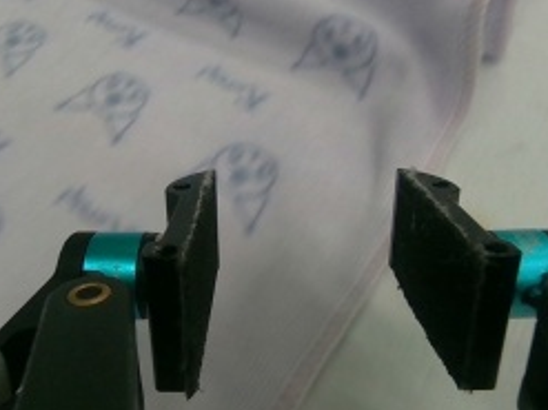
Pixel column 396, row 357 or the cloth @ column 120, row 69, which one's closer?
Answer: Pixel column 396, row 357 is the nearer one.
How much further away from here is pixel column 125, row 41 than pixel column 200, row 224, in inches?
Answer: Approximately 3.7 in.
How do pixel column 171, row 196 and pixel column 85, row 85 compare, which is closer to the camera?
Answer: Pixel column 171, row 196 is nearer.
For this image, determine the depth of pixel column 511, row 3. Use inches.
Answer: Approximately 6.8 in.
Give me the range from the camera to pixel column 420, row 355. Use inches.
Answer: Maybe 4.6 in.
Let me check the distance from pixel column 396, row 357 to the cloth @ column 120, row 69. Use inches.
Answer: ~5.1 in
How far is pixel column 511, row 3 from pixel column 171, row 196, in inches?
Answer: Roughly 5.9 in.
